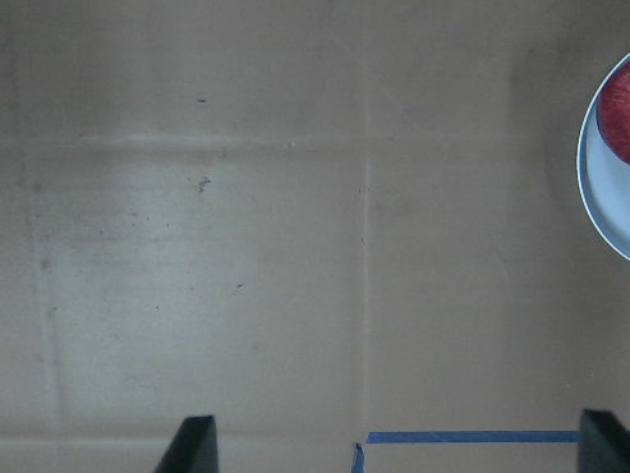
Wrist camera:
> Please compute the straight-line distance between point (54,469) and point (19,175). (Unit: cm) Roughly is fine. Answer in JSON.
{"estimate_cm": 24}
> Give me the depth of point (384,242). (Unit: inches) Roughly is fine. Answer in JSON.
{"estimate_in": 18}
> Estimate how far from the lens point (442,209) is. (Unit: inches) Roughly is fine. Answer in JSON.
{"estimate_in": 17}
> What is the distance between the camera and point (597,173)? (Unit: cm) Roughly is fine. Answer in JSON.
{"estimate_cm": 42}
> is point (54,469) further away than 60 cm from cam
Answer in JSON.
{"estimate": false}
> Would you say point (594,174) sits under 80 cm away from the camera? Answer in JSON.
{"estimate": true}
